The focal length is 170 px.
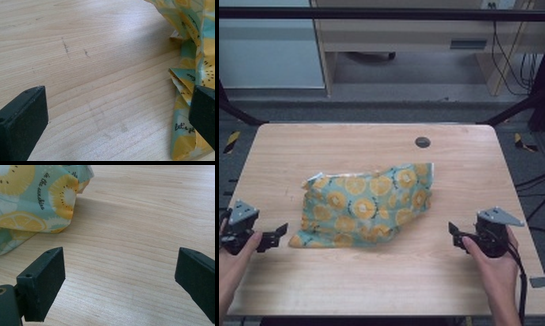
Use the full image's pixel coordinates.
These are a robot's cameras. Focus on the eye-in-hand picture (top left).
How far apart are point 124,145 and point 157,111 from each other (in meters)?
0.046

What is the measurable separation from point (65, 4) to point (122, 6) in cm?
8.9

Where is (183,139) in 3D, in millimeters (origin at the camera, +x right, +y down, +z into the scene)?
(60, 47, 133)

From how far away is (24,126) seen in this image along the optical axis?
0.224 ft

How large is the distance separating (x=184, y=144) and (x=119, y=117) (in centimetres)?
5.7

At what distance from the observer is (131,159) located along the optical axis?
0.132 metres

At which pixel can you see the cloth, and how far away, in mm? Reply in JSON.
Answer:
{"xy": [213, 49], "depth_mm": 145}

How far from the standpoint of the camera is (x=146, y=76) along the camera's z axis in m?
0.182

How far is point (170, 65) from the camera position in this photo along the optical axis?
7.60 inches

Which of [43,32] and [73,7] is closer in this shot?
[43,32]

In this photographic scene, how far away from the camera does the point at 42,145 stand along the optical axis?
0.441ft

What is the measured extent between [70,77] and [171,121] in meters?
0.110

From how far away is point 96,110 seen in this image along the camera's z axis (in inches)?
6.13

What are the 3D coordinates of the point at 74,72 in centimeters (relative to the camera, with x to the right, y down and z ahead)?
(-3.6, -0.9, 18.2)

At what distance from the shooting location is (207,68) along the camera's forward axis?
5.72 inches

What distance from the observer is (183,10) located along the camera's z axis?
6.27 inches

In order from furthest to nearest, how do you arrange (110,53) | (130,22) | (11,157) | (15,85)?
(130,22), (110,53), (15,85), (11,157)

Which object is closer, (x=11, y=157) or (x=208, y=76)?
(x=11, y=157)
